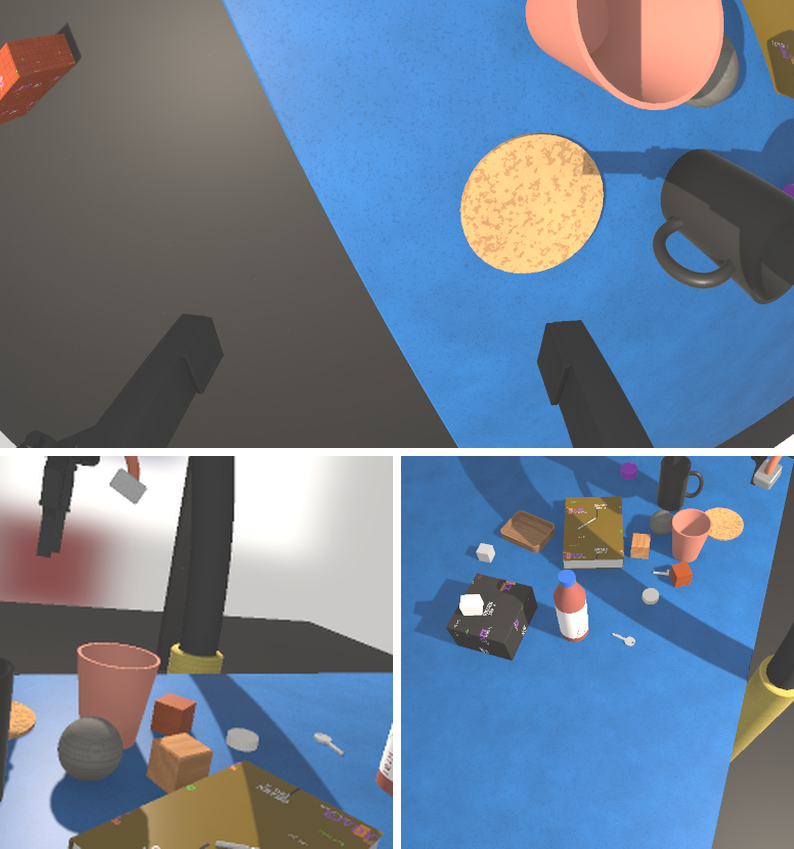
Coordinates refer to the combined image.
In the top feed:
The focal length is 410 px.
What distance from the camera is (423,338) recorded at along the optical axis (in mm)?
319

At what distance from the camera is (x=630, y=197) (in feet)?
0.876

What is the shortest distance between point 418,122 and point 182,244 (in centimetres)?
126.6

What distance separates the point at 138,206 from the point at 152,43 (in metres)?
0.546

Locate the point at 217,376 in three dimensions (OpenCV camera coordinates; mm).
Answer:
(-768, 656, 1548)

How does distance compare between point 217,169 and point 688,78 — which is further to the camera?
point 217,169

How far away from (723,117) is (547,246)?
0.592 feet

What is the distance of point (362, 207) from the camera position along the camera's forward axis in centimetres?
26.8

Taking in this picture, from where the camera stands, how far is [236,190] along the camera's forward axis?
3.873 feet

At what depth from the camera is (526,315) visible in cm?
31.2

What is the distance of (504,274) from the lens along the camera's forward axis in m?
0.293

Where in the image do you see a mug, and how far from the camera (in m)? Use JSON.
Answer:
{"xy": [727, 226], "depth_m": 0.193}

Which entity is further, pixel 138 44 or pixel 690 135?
pixel 138 44

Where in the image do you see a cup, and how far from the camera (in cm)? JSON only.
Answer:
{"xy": [632, 44], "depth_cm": 18.9}

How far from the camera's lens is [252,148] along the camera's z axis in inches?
44.24

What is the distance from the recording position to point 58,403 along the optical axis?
175.7 centimetres

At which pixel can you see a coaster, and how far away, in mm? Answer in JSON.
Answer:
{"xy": [531, 202], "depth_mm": 264}

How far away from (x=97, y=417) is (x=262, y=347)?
1469mm

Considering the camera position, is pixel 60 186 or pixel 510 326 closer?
pixel 510 326

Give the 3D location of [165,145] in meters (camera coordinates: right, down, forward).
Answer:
(-0.713, -0.244, 1.106)
